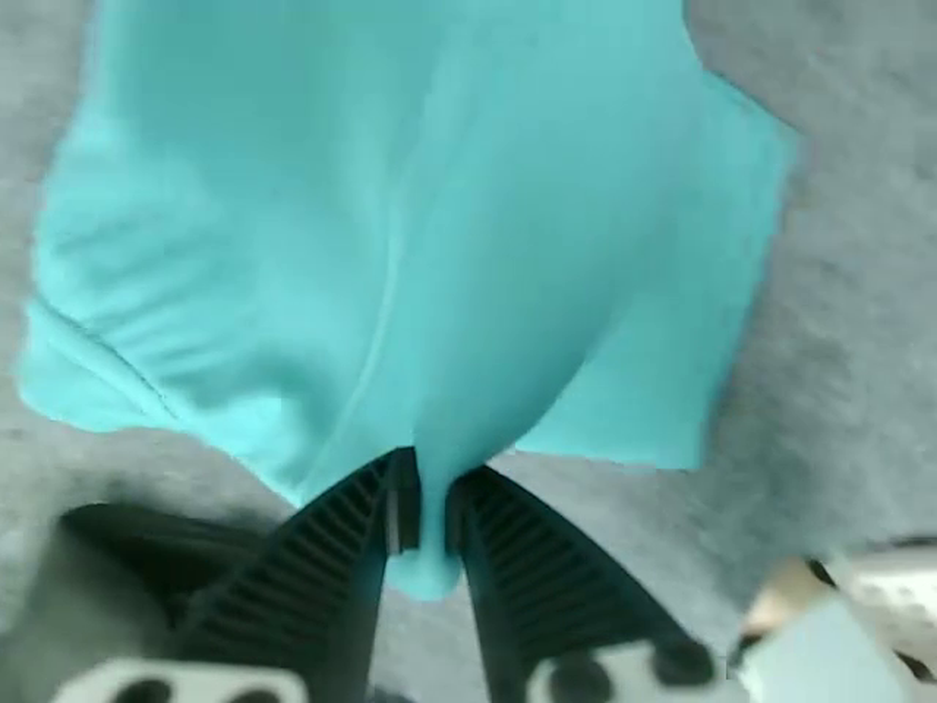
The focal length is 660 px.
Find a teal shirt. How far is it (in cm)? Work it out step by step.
Position in the image: (346, 230)
Edges: (54, 160), (734, 350)
Apparent size = √((734 - 54)² + (350 - 160)²) = 706 px
Physical size ≈ 21.3 cm
Distance from the camera = focal length · physical size / apparent size = 660 · 21.3 / 706 = 19.9 cm
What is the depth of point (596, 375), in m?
0.202
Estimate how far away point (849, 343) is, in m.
0.209
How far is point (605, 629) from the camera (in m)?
0.084
